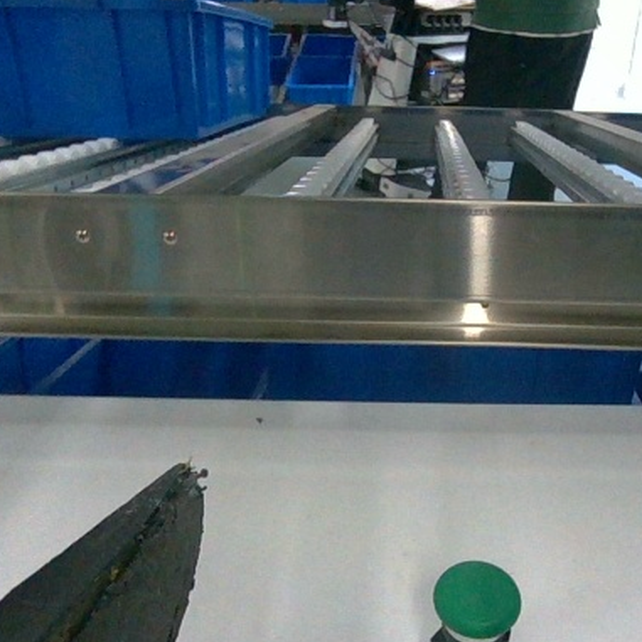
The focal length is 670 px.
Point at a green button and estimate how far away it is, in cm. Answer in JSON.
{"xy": [477, 597], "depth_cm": 29.6}
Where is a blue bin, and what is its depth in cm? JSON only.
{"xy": [49, 66], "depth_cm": 85.3}
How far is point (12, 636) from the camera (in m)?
0.07
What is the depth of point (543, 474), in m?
0.47
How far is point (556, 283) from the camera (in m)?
0.43
